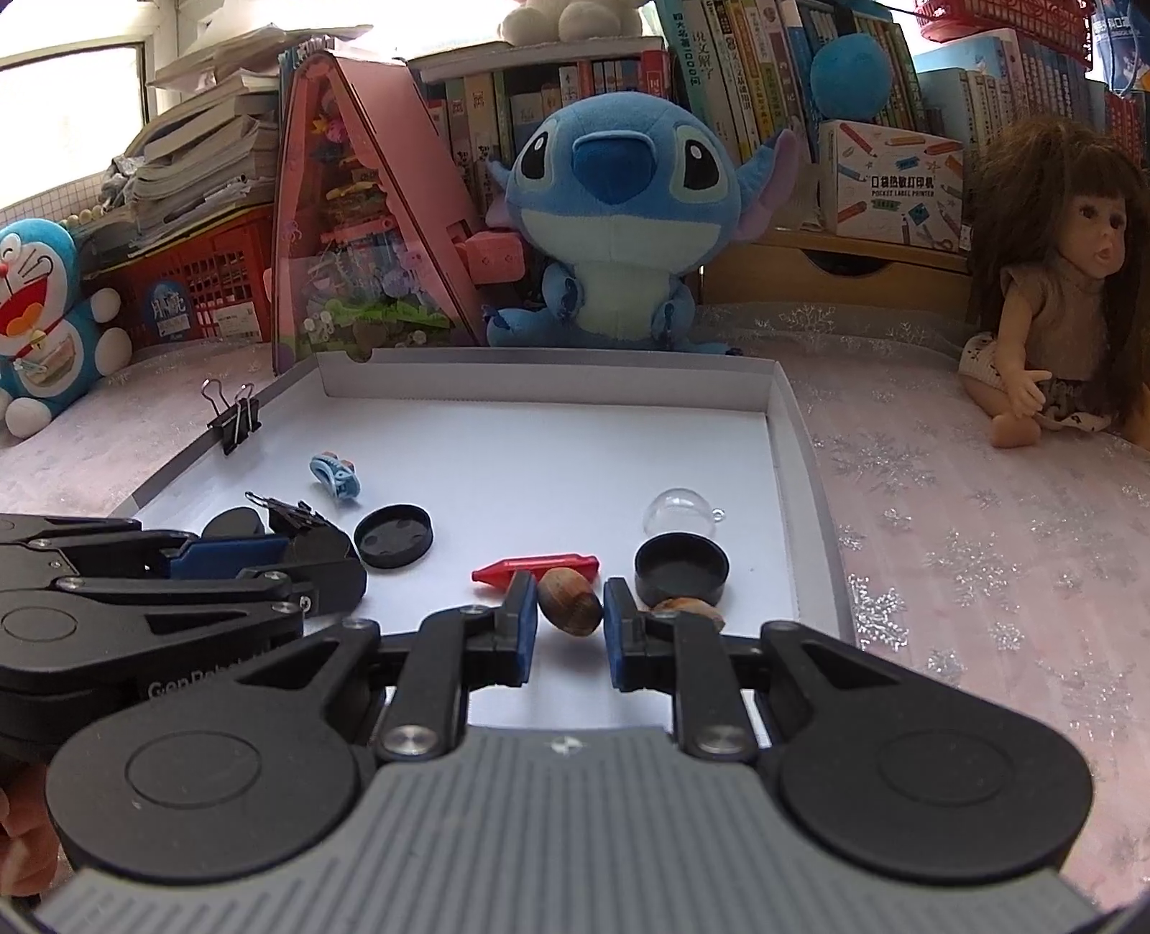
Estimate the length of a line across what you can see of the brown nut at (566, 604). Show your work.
Real size ≈ 1.5 cm
Edges: (550, 621), (589, 583)
Size in the image = √((589 − 550)² + (621 − 583)²) = 54 px
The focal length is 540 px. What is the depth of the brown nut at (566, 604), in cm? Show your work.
Distance from the camera = focal length × real size ÷ size in the image = 540 × 1.5 ÷ 54 = 15.0 cm
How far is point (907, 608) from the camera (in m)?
0.17
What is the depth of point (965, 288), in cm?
33.1
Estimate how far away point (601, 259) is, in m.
0.30
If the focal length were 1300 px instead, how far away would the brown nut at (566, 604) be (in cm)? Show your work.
Distance from the camera = focal length × real size ÷ size in the image = 1300 × 1.5 ÷ 54 = 36.1 cm
